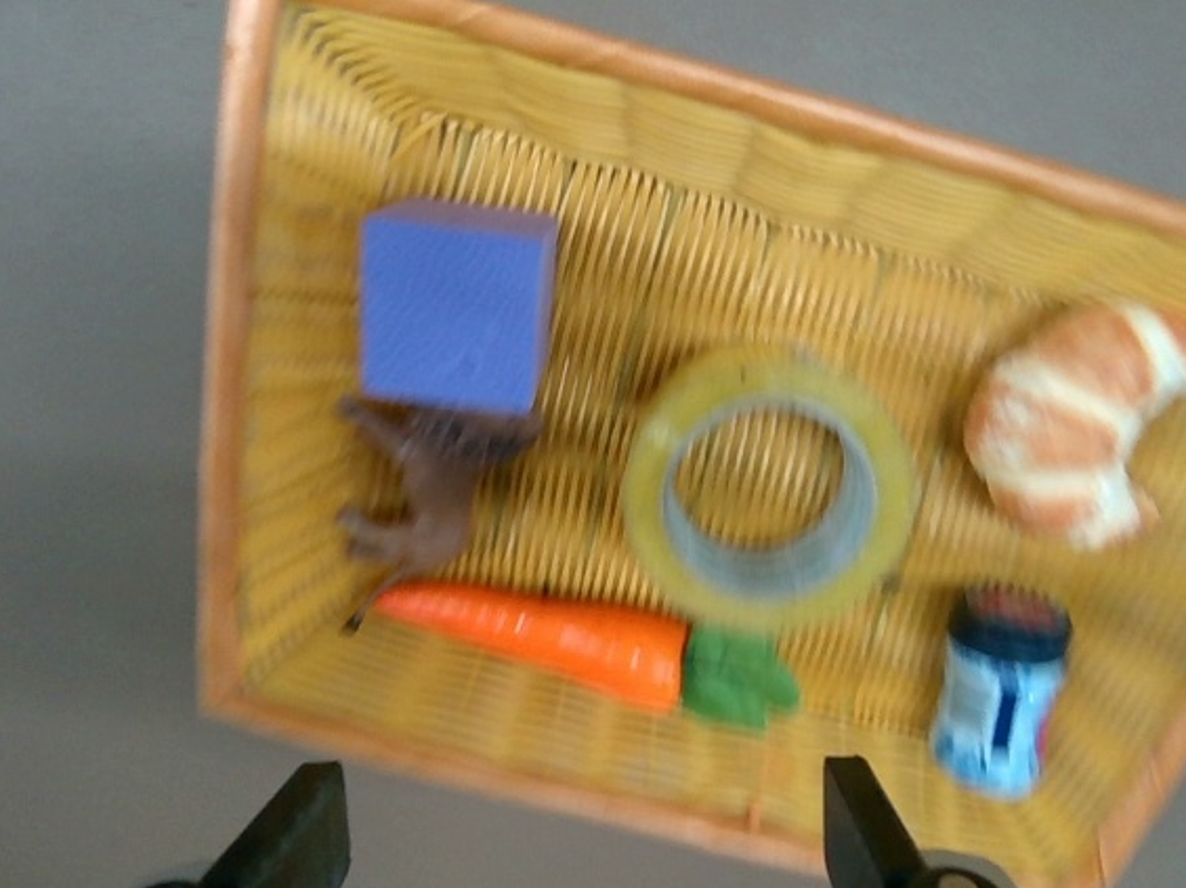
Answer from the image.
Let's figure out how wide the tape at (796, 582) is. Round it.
Approx. 0.11 metres
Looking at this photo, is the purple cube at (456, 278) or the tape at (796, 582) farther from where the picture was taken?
The tape
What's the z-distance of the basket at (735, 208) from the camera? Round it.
Approx. 0.32 metres
